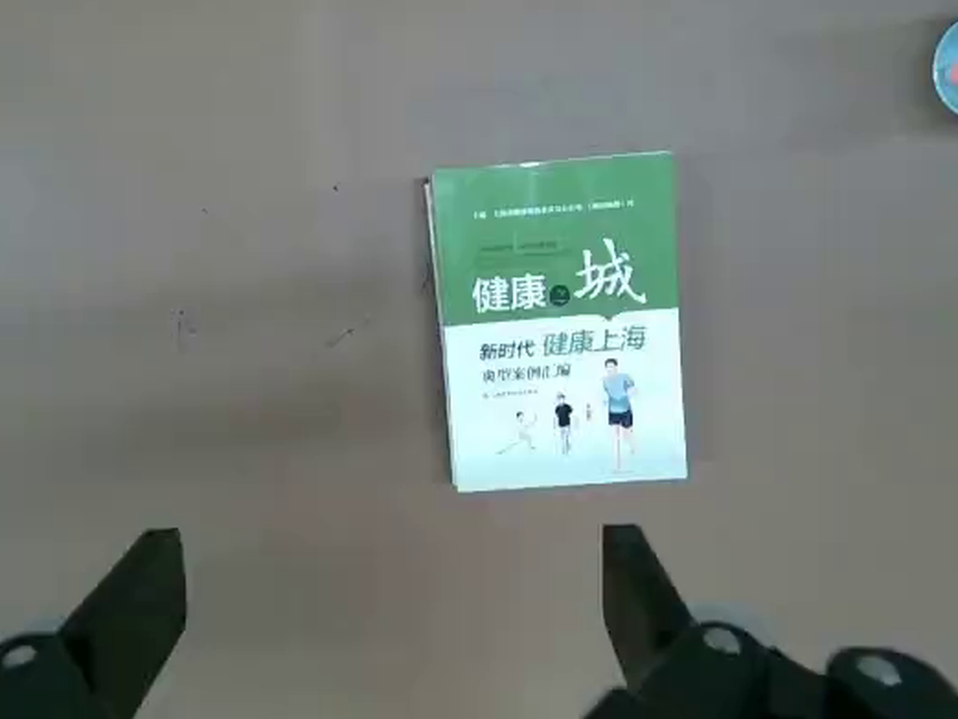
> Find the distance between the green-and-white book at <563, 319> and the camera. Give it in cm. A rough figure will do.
Approximately 52 centimeters.
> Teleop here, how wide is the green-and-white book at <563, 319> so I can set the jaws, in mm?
Approximately 176 millimeters.
